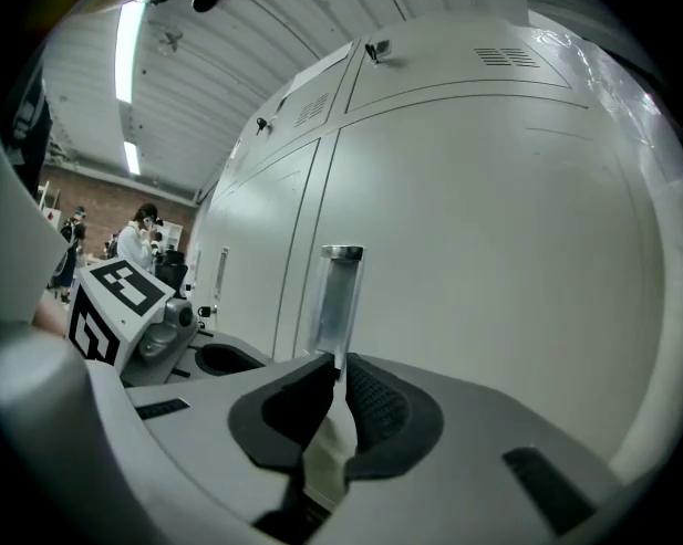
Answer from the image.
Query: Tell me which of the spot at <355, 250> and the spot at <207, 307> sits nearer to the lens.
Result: spot at <355, 250>
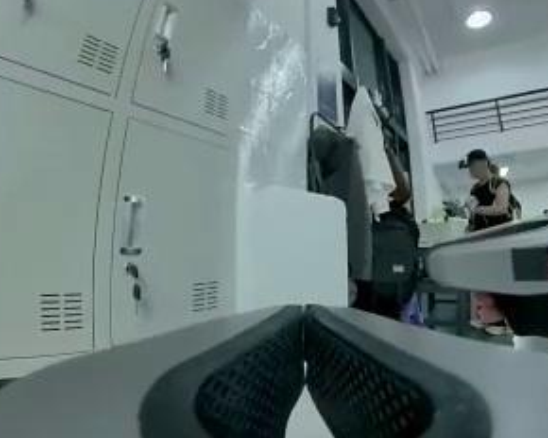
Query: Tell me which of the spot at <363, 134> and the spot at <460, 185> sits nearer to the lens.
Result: spot at <363, 134>
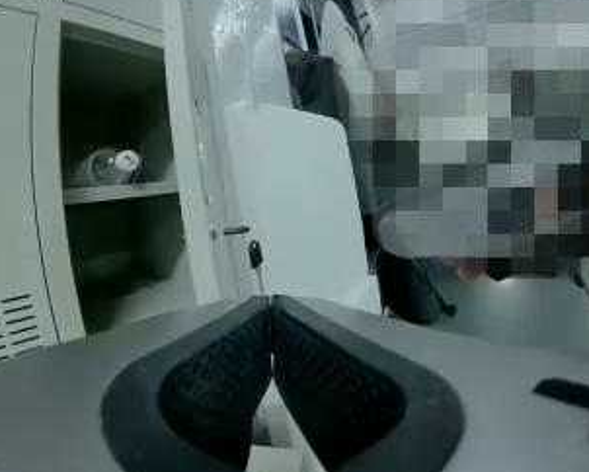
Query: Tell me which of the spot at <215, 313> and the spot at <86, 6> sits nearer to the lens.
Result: spot at <215, 313>
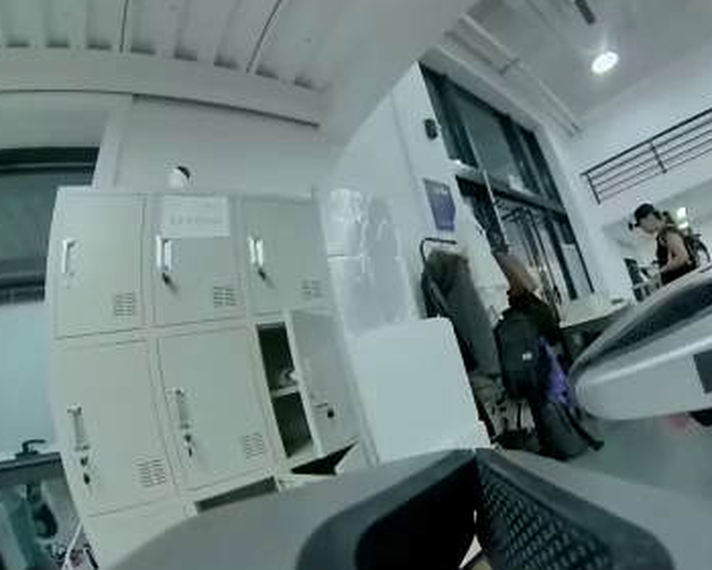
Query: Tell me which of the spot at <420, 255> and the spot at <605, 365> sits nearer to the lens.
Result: spot at <605, 365>
